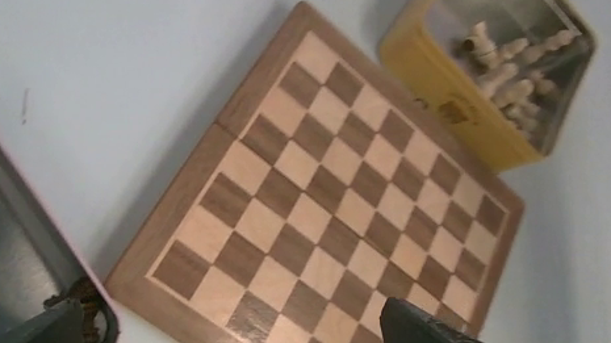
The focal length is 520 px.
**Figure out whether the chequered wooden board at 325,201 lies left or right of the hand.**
right

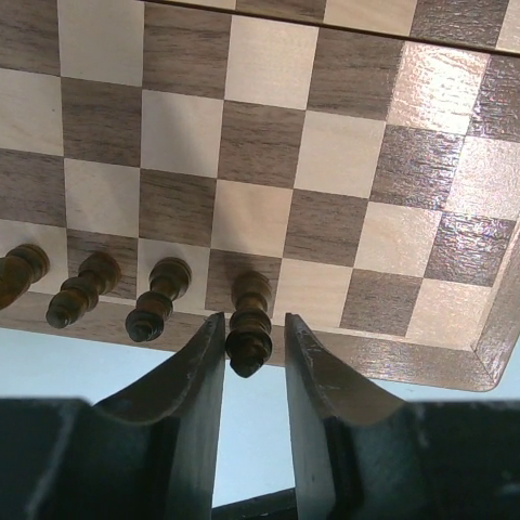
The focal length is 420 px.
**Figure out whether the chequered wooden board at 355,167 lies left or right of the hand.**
right

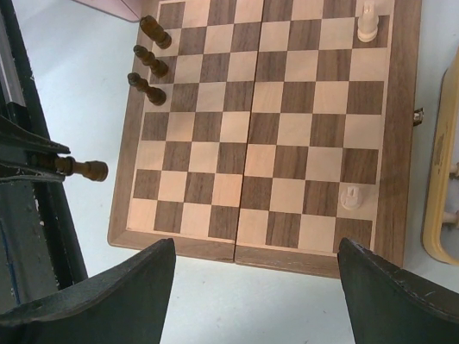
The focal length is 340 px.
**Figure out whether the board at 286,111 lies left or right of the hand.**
right

